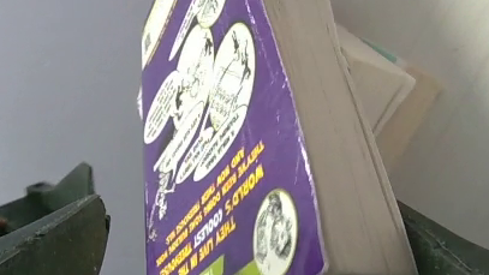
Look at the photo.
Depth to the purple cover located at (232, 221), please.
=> 142 mm
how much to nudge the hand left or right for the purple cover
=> 2 mm left
